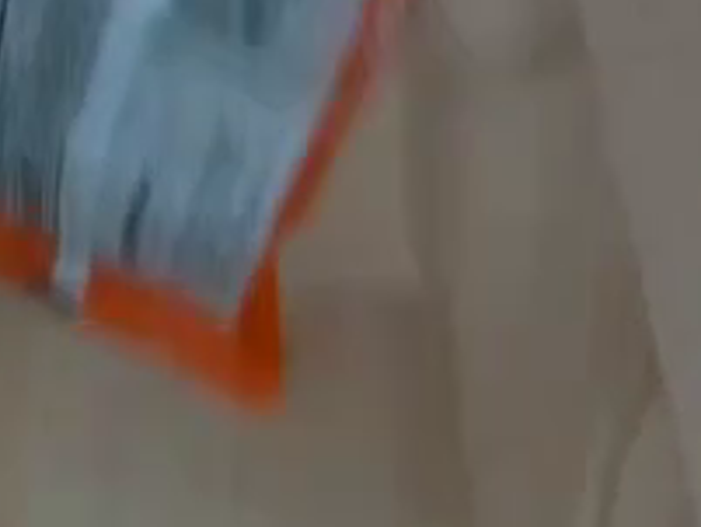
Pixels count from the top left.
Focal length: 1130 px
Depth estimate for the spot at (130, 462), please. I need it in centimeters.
About 23.2 cm.
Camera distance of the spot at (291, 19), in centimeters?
About 24.4 cm.
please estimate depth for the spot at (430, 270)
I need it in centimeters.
About 28.0 cm.
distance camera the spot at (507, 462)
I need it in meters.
About 0.251 m.
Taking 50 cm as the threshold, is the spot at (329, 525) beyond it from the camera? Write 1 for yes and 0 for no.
0
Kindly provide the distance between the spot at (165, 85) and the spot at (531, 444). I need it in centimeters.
About 11.0 cm.
